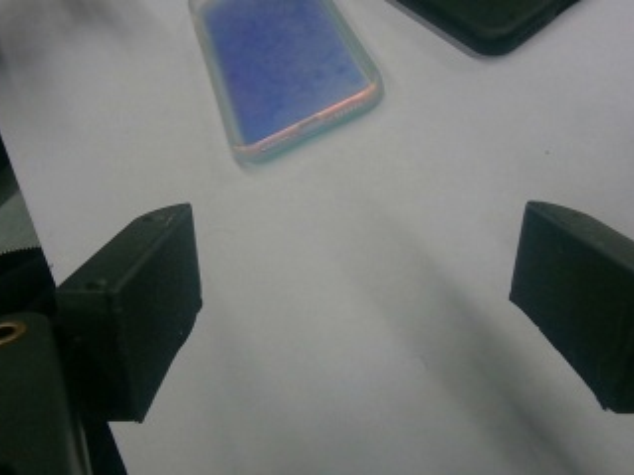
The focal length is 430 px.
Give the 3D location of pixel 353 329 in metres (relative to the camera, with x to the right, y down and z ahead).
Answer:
(0.013, 0.031, 0.147)

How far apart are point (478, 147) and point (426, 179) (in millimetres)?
23

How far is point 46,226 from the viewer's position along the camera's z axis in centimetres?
22.5

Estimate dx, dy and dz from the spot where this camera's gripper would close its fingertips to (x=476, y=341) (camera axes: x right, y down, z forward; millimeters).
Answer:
(38, 26, 20)

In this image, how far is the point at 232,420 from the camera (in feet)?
0.480

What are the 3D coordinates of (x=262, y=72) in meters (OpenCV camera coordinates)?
(-0.028, -0.086, 0.223)

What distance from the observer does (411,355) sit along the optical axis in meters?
0.137

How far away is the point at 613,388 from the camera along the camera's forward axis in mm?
73

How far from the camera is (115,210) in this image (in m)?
0.213

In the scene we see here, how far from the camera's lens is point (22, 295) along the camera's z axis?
0.240 meters

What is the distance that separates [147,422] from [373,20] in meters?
0.205

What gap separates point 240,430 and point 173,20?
251 mm

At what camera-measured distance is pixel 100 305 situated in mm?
67

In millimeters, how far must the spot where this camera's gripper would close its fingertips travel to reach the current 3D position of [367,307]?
41

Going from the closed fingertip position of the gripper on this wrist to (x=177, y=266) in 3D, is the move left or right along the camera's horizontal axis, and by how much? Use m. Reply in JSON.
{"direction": "left", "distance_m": 0.040}

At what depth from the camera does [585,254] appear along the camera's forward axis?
7.9 centimetres

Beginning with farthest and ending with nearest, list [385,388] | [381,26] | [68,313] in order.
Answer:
[381,26] > [385,388] > [68,313]

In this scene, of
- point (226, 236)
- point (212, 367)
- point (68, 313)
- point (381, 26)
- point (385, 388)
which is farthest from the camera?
point (381, 26)

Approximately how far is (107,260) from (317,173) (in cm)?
11.6

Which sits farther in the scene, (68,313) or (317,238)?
(317,238)

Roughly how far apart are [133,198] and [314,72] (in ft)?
0.354

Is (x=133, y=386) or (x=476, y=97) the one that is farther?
(x=476, y=97)

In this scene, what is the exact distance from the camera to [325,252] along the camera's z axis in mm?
164

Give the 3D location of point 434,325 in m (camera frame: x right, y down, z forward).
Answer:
(0.038, 0.028, 0.138)

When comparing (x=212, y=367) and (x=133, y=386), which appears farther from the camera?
(x=212, y=367)

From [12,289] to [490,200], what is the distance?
0.818ft

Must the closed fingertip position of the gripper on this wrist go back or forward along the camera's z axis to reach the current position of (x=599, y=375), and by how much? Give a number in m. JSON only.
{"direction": "back", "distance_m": 0.036}
